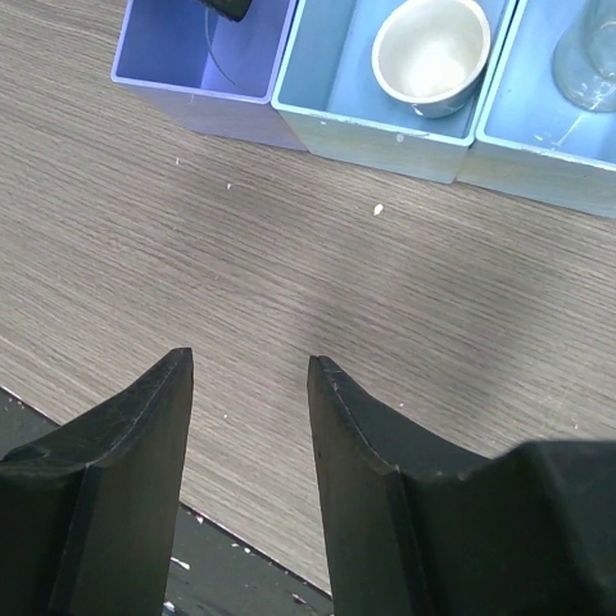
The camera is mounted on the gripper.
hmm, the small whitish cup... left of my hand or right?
right
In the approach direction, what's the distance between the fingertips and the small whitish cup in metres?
0.13
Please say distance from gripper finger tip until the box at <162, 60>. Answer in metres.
0.16
